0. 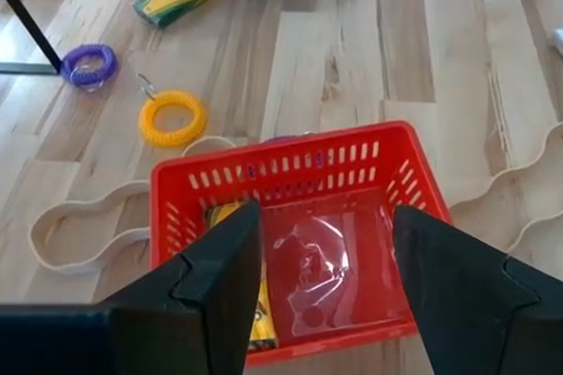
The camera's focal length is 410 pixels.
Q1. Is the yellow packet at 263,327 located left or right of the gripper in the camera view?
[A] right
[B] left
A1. B

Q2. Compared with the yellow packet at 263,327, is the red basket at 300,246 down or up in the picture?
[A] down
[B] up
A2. B

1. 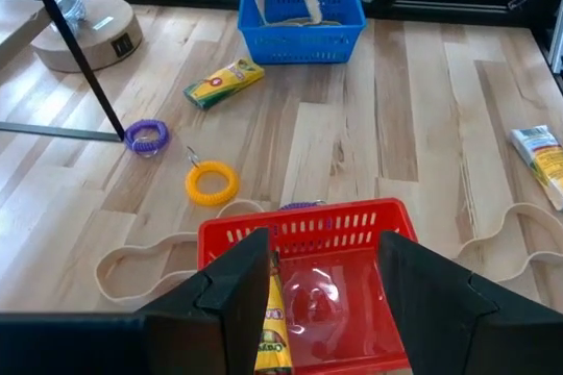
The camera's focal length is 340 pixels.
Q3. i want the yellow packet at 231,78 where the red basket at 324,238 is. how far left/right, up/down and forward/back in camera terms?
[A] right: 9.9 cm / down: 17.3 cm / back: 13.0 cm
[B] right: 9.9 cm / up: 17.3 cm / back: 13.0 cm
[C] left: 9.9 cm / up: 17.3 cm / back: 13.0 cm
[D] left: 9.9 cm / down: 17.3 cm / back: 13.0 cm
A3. A

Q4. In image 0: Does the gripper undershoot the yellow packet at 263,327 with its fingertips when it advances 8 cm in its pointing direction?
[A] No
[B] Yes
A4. A

